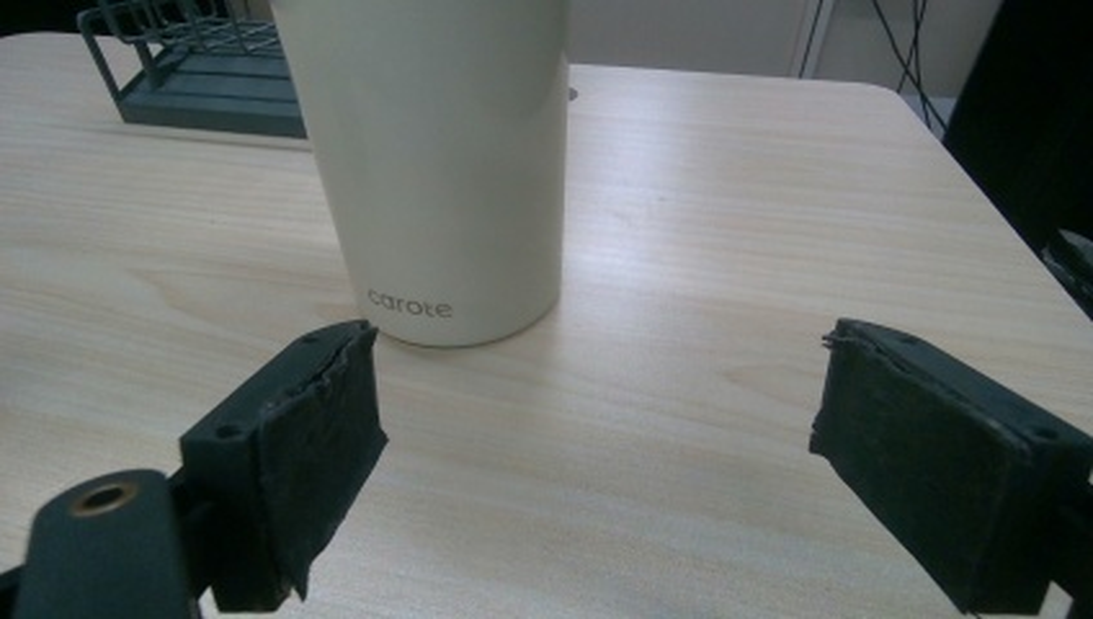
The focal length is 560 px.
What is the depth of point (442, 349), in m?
0.188
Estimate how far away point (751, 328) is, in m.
0.196
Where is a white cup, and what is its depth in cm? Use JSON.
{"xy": [431, 78], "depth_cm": 13.5}
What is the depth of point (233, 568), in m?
0.065
